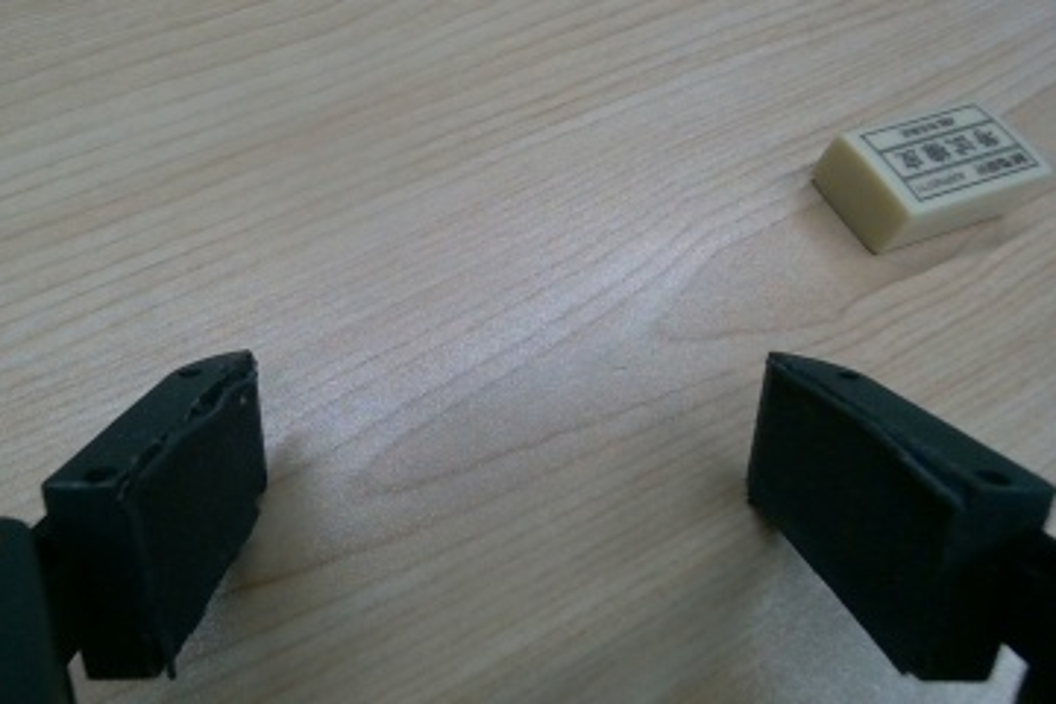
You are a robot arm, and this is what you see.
Q1. What's the grasp width for the eraser near (934, 171)? Answer in cm. A rough figure will do. Don't use digits.
A1. two centimetres

